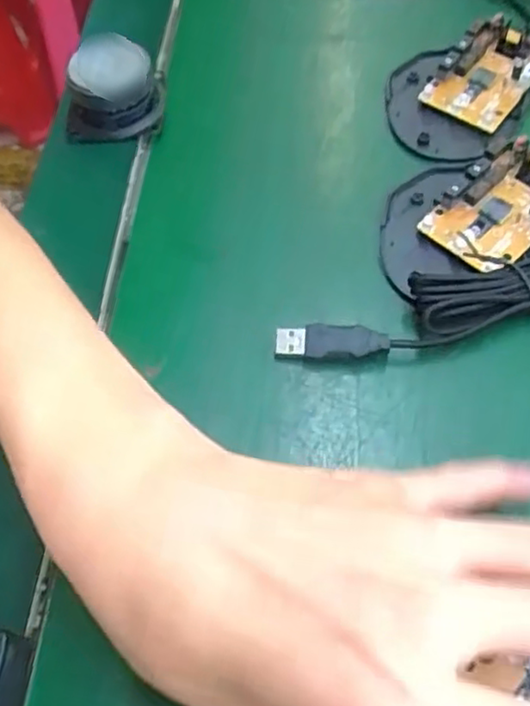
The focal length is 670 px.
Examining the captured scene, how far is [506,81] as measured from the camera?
345mm

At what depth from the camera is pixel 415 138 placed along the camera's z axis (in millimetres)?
339

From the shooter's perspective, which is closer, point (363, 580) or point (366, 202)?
point (363, 580)

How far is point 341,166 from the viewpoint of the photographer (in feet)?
1.115

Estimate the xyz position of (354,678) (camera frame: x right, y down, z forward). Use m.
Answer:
(0.021, 0.078, 0.164)

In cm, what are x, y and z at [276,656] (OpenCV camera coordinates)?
(0.3, 7.4, 16.8)

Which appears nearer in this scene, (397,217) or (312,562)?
(312,562)

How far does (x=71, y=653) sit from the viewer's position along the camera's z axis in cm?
23.5

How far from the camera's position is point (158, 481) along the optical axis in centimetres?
18.7

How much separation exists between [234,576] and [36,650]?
10.6 cm

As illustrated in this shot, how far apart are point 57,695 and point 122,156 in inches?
9.61

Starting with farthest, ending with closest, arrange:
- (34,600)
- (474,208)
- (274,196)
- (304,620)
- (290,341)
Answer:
1. (274,196)
2. (474,208)
3. (290,341)
4. (34,600)
5. (304,620)

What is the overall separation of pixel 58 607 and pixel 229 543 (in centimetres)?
9.9

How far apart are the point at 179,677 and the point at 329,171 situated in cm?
24.8

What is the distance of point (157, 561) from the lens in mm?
174

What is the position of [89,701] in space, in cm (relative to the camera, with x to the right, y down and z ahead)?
(-5.8, 11.5, 22.8)

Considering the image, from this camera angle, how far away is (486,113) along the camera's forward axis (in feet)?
1.108

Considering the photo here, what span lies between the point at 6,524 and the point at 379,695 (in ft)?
0.499

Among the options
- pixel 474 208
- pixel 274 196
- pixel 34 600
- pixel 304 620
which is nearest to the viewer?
pixel 304 620

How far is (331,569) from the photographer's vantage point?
0.581ft

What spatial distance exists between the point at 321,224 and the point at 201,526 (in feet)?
0.629

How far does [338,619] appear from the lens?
0.553 ft

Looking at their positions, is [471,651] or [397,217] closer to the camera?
[471,651]
